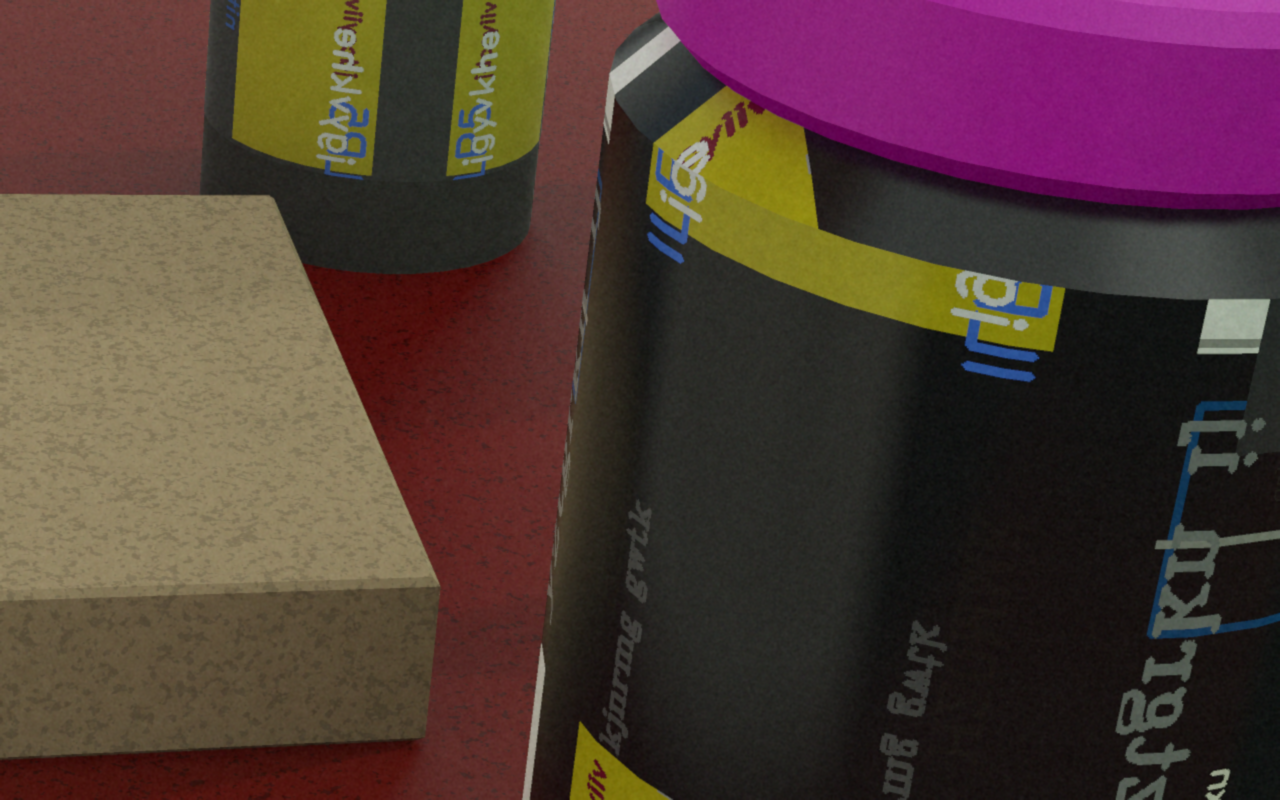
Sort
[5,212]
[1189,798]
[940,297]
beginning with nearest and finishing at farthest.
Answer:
[940,297] < [1189,798] < [5,212]

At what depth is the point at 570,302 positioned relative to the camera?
0.456m

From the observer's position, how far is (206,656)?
32.7 centimetres

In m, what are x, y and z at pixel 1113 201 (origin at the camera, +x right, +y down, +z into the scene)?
(0.034, -0.014, 0.218)

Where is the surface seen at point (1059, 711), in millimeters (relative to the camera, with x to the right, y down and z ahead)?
(32, 24, 231)

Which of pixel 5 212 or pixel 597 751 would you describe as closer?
pixel 597 751

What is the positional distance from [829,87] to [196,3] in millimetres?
357

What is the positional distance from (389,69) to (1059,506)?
236mm

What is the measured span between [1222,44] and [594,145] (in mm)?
310

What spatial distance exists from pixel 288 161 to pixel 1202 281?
253mm

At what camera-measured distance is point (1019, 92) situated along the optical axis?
21.3 cm

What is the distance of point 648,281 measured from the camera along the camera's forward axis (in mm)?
235

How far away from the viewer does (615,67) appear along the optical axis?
246mm

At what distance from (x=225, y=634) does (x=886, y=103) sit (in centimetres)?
13.4

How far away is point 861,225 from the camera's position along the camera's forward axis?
21.9 cm

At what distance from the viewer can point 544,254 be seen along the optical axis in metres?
0.471

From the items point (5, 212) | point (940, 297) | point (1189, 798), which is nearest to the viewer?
point (940, 297)

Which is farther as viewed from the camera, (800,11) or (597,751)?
(597,751)

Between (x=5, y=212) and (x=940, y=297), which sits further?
(x=5, y=212)

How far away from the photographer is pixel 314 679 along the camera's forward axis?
332 millimetres

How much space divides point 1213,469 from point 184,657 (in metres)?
0.139

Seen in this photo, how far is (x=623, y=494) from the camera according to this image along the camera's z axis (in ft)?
0.797

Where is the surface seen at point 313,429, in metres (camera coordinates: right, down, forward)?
(-0.039, 0.004, 0.360)
